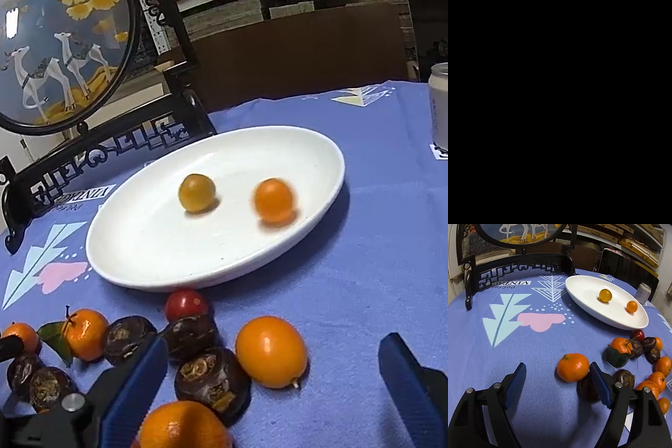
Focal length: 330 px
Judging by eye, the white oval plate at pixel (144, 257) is 29.8 centimeters from the camera.
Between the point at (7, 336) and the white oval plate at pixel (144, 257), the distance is 14.8 centimeters.
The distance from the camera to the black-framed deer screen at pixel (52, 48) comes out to 40.1 centimeters.
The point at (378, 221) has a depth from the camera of 23.8 centimeters.
